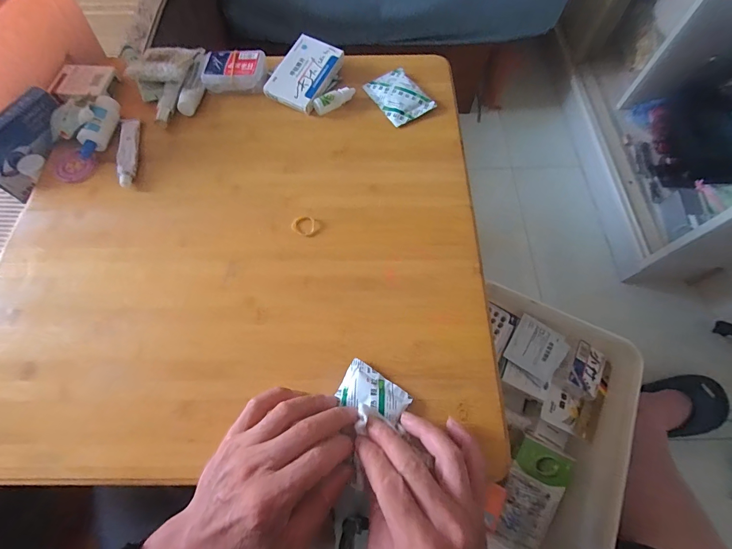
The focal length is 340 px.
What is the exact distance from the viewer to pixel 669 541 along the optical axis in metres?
0.439

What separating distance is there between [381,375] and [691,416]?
830mm

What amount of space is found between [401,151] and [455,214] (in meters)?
0.120

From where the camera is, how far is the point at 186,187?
441mm

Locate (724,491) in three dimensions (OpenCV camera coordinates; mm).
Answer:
(812, 491, 776)

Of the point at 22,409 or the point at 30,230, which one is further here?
the point at 30,230

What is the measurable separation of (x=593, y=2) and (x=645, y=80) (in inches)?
11.72

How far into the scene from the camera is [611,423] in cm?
49.3

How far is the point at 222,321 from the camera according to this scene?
14.43 inches

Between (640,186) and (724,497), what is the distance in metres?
0.778

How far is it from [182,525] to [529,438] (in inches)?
18.88

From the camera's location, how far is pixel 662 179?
38.78 inches

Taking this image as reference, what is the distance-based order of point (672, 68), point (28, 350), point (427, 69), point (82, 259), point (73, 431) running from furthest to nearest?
point (672, 68) → point (427, 69) → point (82, 259) → point (28, 350) → point (73, 431)

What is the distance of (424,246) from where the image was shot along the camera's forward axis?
0.402 metres

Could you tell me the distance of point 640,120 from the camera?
1.074 meters

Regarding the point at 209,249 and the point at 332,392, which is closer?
the point at 332,392

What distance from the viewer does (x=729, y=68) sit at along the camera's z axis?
90.6cm

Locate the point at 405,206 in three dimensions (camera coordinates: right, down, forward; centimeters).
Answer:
(4.9, -8.4, 42.4)

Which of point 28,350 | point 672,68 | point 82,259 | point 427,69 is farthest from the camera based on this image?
point 672,68

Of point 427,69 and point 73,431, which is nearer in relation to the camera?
point 73,431

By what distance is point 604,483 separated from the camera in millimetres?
454

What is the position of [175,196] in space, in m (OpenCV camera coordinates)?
(-0.241, -0.099, 0.435)

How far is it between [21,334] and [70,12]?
474mm
